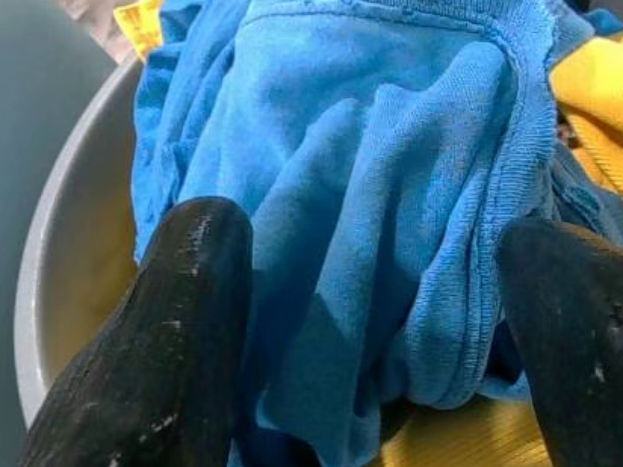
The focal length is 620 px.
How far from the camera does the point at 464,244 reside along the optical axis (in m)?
0.11

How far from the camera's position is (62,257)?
11.89 inches

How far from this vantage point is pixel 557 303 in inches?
3.22

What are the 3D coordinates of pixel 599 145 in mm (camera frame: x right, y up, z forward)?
(75, 23, 155)

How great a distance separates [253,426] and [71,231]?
0.761 ft

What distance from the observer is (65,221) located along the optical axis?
12.15 inches

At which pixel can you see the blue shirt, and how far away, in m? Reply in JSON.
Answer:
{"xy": [378, 165], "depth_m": 0.113}

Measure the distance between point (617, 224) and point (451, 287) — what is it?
5.0 cm

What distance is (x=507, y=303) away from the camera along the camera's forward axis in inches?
4.16

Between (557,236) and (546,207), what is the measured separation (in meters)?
0.03

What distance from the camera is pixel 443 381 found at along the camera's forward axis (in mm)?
112

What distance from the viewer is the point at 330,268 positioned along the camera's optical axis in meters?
0.11

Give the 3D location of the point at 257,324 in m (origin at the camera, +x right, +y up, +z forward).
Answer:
(-0.009, -0.016, 0.111)

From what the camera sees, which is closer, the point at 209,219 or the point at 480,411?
the point at 209,219

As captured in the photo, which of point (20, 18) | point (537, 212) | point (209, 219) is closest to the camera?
point (209, 219)

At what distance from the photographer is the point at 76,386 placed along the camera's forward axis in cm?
6.5

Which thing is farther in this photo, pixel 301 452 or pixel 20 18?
pixel 20 18

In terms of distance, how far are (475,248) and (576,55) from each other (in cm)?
9.3
